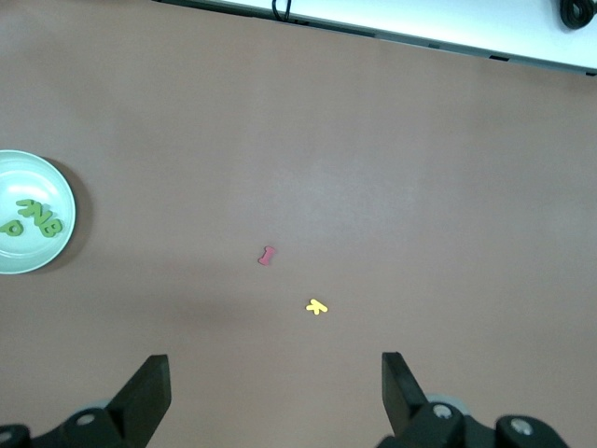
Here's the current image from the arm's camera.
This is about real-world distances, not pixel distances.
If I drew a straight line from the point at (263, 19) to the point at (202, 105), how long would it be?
18.7 cm.
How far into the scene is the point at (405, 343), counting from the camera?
65.5 cm.
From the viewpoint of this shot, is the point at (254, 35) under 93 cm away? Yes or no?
Yes.
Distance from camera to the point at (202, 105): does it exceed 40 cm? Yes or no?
Yes.
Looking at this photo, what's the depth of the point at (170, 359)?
61.5 cm.
